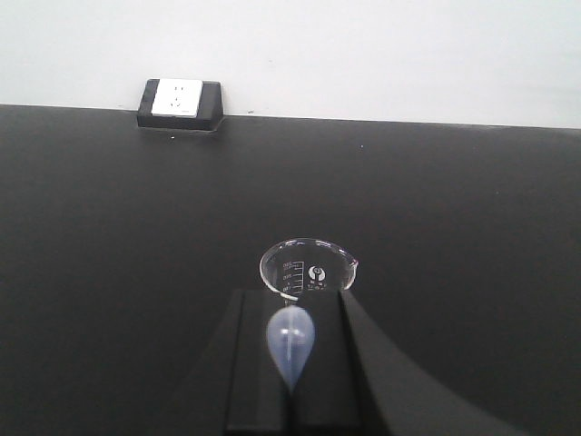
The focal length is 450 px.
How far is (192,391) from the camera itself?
3.04 inches

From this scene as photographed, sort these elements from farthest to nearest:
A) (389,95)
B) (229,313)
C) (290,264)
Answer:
(389,95) > (290,264) > (229,313)

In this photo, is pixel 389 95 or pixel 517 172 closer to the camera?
pixel 517 172

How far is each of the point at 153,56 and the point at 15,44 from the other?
0.892 ft

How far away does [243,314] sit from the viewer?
0.104m

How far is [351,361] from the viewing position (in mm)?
90

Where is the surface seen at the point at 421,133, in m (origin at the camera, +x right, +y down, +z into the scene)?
(0.238, -0.128, 0.823)

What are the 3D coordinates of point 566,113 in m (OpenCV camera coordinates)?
(0.509, -0.167, 0.839)

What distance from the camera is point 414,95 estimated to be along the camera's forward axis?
849mm

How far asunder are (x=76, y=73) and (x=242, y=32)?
1.137ft

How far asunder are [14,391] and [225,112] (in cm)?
64.8

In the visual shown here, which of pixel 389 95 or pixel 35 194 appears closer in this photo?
pixel 35 194

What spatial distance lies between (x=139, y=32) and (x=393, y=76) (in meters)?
0.479

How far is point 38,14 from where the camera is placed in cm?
83.9

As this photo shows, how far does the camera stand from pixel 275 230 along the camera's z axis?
55.4cm

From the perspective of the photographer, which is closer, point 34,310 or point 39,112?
point 34,310

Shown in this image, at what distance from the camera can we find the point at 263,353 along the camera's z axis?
3.57 inches

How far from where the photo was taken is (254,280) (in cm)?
47.1

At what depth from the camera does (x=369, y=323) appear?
0.324 feet

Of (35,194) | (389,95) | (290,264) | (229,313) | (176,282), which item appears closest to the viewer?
(229,313)

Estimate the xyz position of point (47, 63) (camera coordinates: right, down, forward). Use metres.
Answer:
(-0.477, -0.277, 0.886)

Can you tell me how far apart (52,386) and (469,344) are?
352 millimetres

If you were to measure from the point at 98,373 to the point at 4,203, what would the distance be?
0.359 meters
